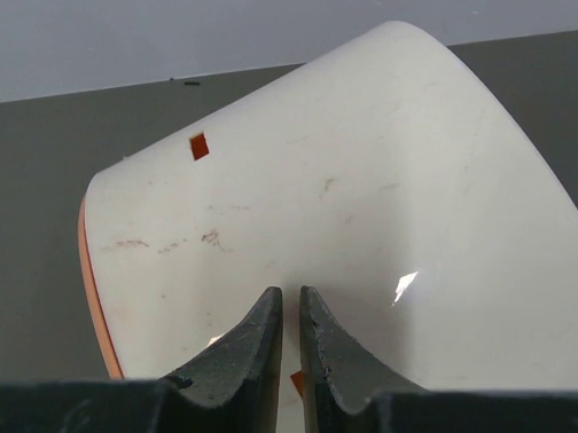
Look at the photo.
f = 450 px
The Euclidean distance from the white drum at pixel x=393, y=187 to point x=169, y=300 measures three inches.
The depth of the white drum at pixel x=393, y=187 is six inches.
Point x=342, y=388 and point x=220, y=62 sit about twenty inches from each other.
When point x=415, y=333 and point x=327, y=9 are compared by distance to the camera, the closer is point x=415, y=333.
